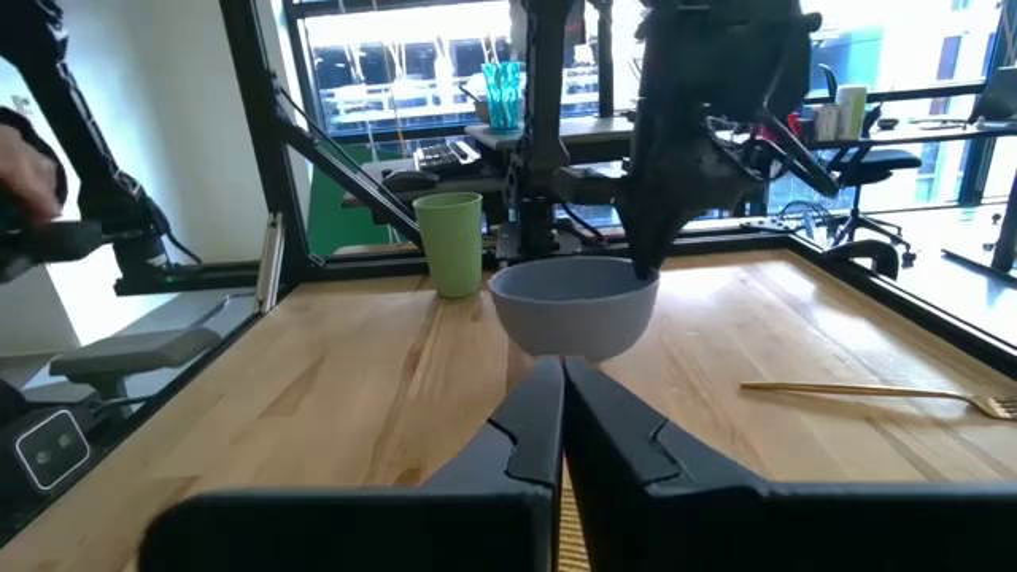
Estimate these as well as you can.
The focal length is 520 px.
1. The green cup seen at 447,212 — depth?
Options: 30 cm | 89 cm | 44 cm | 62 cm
62 cm
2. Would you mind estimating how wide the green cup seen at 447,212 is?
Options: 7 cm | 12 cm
7 cm
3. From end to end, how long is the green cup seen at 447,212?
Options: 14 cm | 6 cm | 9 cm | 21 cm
14 cm
